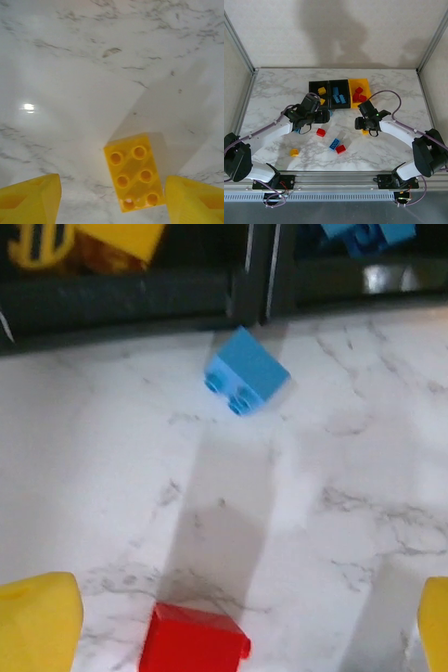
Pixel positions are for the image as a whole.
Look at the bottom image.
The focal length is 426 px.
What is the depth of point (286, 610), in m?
0.22
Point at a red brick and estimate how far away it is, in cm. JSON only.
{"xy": [191, 654], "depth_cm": 17.4}
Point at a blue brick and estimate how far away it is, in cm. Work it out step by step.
Pixel: (245, 372)
Endpoints: (219, 350), (269, 401)
Size in the image = √((269 - 219)² + (401 - 350)²) = 71 px
True size ≈ 3.2 cm
Distance = focal length × true size / size in the image = 426 × 3.2 / 71 = 19.2 cm
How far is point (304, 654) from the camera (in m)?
0.22
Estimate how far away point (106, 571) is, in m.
0.20
